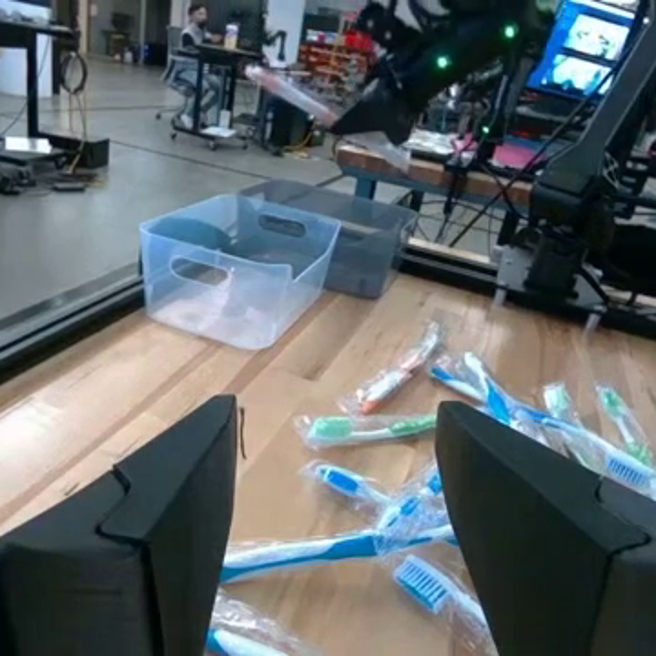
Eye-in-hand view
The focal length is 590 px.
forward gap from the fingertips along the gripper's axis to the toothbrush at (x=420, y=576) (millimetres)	139
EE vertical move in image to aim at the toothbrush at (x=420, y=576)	down
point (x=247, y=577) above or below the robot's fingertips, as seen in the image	below
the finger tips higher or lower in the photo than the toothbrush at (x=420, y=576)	higher
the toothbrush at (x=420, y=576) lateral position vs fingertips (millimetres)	right 55
